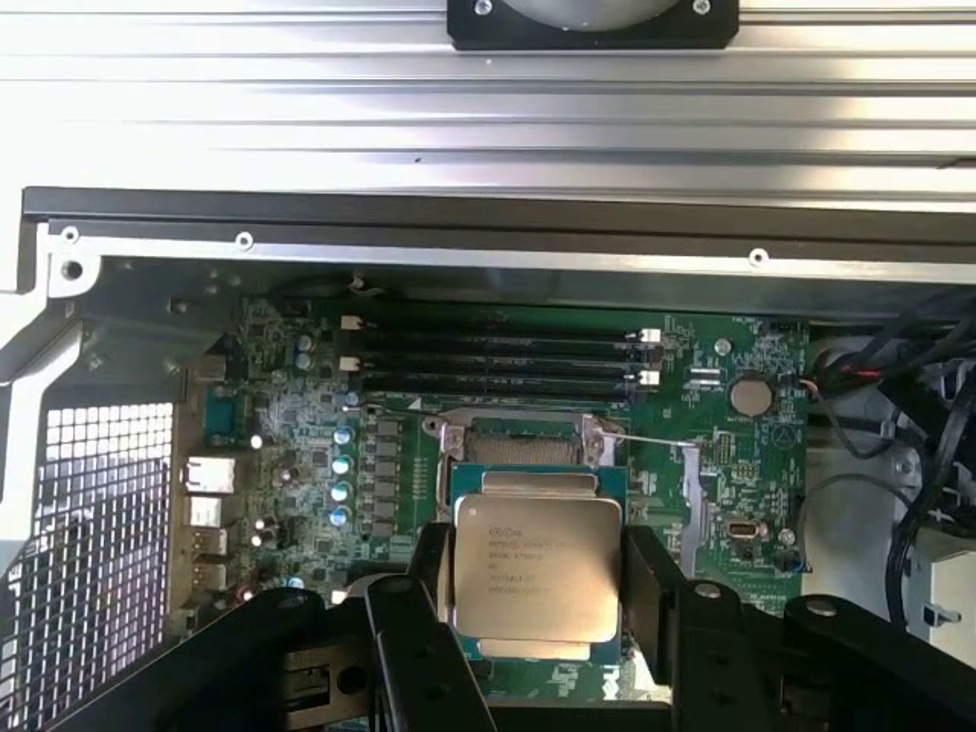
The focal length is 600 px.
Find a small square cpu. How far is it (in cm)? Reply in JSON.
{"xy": [532, 569], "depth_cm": 13.6}
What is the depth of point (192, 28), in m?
0.344
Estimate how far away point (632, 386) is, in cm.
30.2
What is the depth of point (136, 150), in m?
0.345
